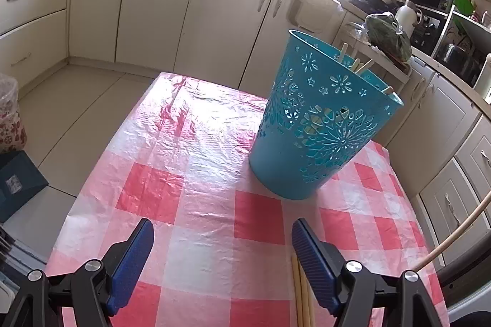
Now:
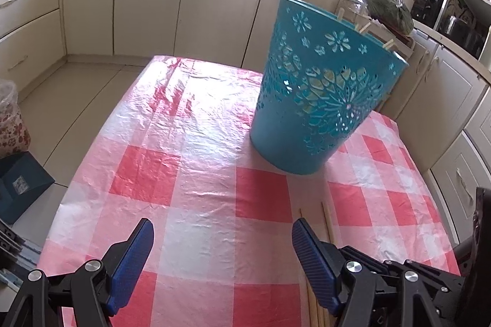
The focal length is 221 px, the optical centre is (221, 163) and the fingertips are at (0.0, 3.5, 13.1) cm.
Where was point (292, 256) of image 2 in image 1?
[284, 275]
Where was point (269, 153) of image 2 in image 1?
[266, 179]
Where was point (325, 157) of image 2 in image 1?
[318, 185]
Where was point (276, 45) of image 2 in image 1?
[282, 80]
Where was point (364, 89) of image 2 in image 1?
[360, 128]
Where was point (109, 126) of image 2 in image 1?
[117, 142]
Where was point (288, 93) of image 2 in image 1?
[289, 126]
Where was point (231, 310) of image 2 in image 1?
[227, 322]
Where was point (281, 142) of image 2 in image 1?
[279, 170]
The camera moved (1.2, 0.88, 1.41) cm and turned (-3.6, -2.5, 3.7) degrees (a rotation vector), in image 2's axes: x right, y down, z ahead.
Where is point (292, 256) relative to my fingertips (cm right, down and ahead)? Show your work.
In image 1: (284, 275)
Lens distortion: too large to triangulate
Depth ≈ 16.6 cm
Right of the camera ≈ 5.9 cm
Down from the camera ≈ 7.8 cm
From the fingertips = (right, down, depth) − fingertips = (5.9, 7.8, 16.6) − (0.0, 3.5, 13.1) = (5.9, 4.3, 3.5) cm
If I closed now, would that point be between the fingertips? no
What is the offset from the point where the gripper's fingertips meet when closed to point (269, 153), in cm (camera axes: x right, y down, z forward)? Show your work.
In image 1: (266, 179)
Lens distortion: small
Corrected for the turn = (266, 179) rotated by (3.6, 2.5, -3.7) degrees = (277, 162)
Shift in y = 162 − 153 = 9 px, too small to triangulate
Depth ≈ 22.7 cm
Right of the camera = (x − centre x) × depth ÷ focal length = (269 − 221) × 22.7 ÷ 221 = 4.9 cm
Down from the camera = (y − centre y) × depth ÷ focal length = (153 − 163) × 22.7 ÷ 221 = -1.0 cm
From the fingertips = (right, down, depth) − fingertips = (4.9, -1.0, 22.7) − (0.0, 3.5, 13.1) = (4.9, -4.5, 9.6) cm
If I closed now, would that point be between the fingertips? no
